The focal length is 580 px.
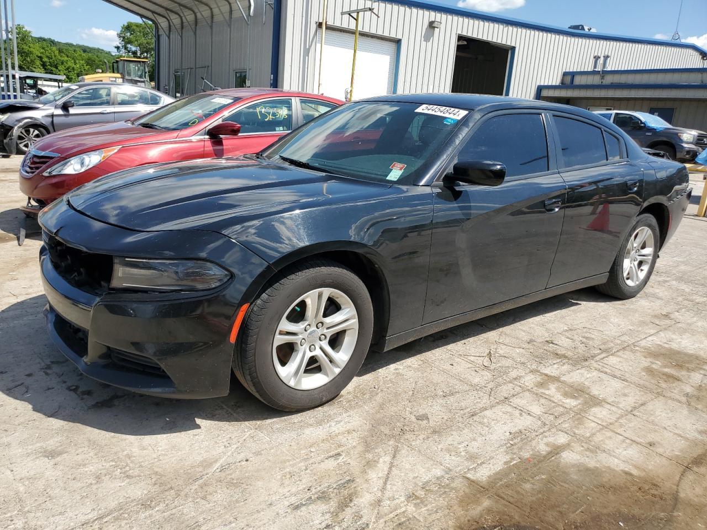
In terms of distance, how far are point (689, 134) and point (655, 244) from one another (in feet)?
49.9

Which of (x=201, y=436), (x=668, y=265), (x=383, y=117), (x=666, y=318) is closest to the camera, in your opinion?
(x=201, y=436)

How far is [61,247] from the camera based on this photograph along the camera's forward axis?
2.86m

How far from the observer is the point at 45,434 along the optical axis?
101 inches

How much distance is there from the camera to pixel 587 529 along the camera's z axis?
2.22 m

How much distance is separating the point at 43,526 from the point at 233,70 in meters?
20.9

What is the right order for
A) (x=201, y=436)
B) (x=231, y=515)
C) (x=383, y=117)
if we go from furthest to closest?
(x=383, y=117), (x=201, y=436), (x=231, y=515)

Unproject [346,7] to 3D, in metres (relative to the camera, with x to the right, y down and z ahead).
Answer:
(-0.23, -8.03, 18.14)

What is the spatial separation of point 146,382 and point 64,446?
432mm

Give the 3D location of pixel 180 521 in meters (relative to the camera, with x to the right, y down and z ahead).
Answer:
(-0.62, 0.92, 2.09)

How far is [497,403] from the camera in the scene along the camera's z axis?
3.11 meters

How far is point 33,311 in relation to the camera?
3895 mm

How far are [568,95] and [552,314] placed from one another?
23086 mm

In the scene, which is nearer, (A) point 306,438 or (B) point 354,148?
(A) point 306,438

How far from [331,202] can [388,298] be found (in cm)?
59

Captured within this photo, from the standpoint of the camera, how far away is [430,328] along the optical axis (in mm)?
3328

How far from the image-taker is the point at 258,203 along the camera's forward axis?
271cm

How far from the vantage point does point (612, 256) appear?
14.9ft

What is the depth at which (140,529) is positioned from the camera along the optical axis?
2.04 m

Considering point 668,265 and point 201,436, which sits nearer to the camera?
point 201,436

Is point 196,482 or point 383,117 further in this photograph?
point 383,117

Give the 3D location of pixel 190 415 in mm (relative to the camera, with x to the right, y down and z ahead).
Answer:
(-781, 725, 2795)

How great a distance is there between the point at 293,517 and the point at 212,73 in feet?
75.8
